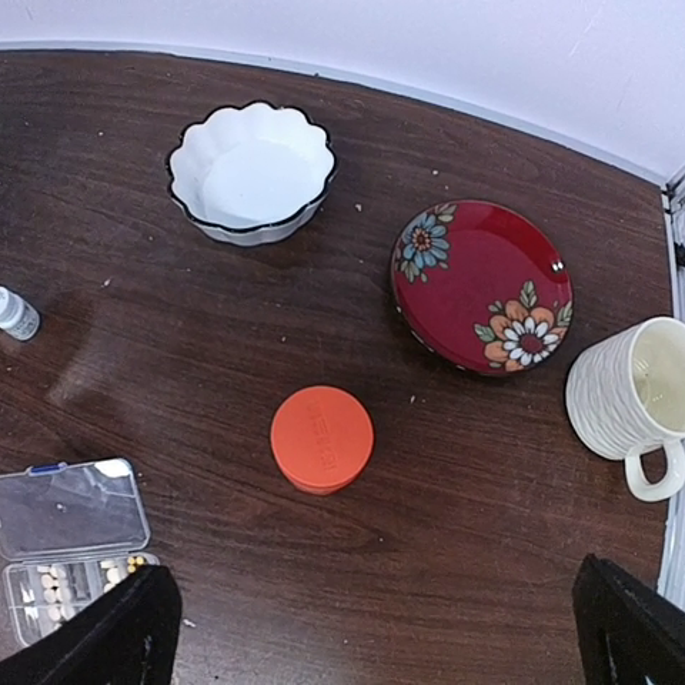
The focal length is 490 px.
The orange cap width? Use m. 0.052
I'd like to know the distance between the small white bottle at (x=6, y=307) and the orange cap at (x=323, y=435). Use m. 0.266
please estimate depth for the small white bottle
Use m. 0.293
